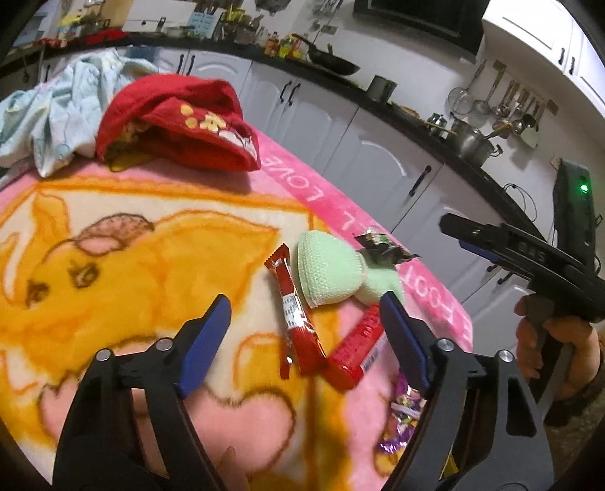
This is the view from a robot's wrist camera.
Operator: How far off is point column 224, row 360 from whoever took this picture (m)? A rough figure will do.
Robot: about 0.14 metres
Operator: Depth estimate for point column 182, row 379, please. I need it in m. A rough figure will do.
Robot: about 0.06 metres
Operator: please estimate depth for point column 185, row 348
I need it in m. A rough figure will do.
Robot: about 0.07 metres
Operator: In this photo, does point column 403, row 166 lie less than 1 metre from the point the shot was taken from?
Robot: yes
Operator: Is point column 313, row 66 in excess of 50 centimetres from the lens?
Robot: yes
